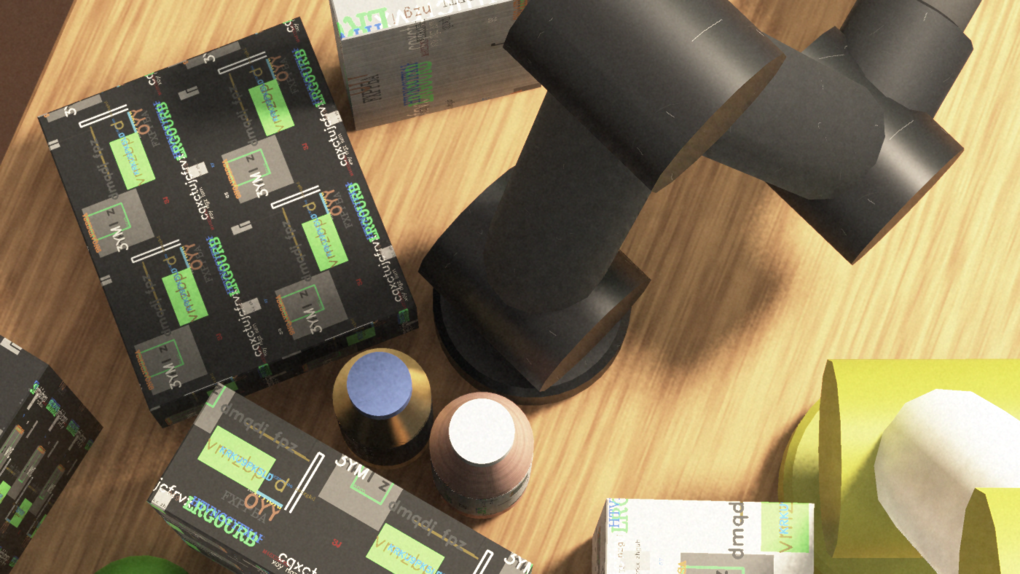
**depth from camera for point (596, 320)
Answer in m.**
1.40 m.

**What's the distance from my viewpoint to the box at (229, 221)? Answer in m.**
1.48 m.

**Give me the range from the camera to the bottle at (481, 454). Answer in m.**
1.38 m.

